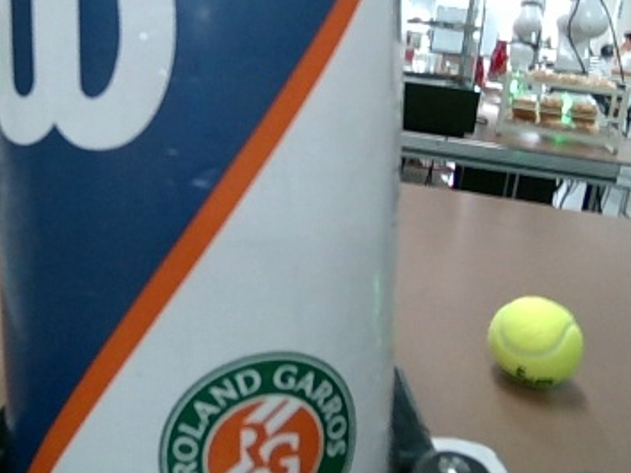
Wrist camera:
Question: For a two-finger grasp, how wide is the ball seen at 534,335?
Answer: Width-wise, the ball seen at 534,335 comes in at 67mm.

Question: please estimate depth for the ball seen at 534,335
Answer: From the viewpoint of this photo, the ball seen at 534,335 is 520mm away.

